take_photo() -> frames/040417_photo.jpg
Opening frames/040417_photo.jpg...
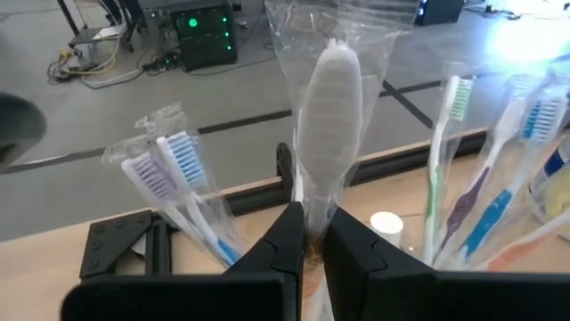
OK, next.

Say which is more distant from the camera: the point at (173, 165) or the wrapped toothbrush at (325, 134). the point at (173, 165)
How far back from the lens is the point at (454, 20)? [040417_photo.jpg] approx. 10.9 feet
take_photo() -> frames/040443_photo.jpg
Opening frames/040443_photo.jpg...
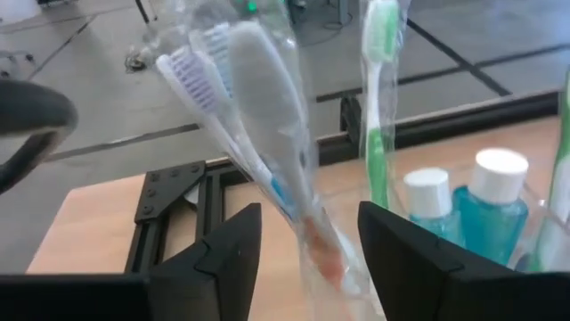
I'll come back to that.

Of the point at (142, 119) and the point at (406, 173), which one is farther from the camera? the point at (142, 119)
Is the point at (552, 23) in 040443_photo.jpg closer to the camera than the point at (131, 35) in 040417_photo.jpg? yes
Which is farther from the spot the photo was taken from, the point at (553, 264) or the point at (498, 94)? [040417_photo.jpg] the point at (498, 94)
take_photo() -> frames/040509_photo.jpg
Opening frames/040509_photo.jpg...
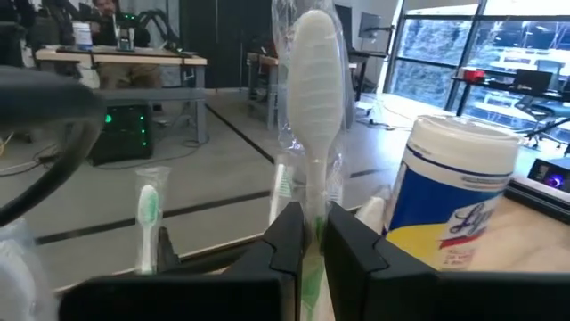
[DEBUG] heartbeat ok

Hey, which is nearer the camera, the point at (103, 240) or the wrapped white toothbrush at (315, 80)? the wrapped white toothbrush at (315, 80)
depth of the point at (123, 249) approx. 5.4 feet
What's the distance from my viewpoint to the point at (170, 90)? approx. 9.4 feet
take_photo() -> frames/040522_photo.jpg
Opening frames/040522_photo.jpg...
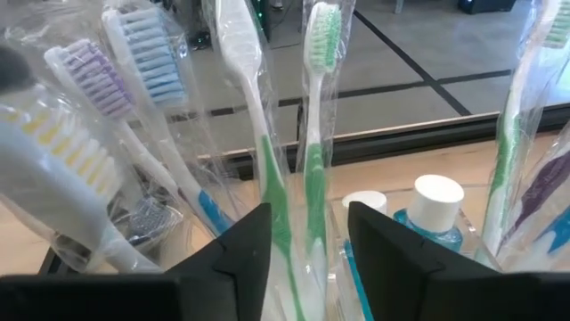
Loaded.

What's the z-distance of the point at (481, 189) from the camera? approx. 0.9 feet
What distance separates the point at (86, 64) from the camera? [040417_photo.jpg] approx. 9.4 feet
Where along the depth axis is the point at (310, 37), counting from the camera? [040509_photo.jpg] approx. 0.3 feet
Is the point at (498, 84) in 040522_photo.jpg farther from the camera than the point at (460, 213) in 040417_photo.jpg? yes
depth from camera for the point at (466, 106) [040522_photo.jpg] approx. 6.2 feet
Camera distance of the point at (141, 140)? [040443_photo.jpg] approx. 6.6 feet
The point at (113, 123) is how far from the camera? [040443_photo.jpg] approx. 7.4 feet
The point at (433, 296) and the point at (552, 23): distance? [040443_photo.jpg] approx. 10.5 feet
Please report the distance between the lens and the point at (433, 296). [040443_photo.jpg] approx. 0.2 feet
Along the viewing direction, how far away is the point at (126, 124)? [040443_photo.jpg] approx. 7.2 feet
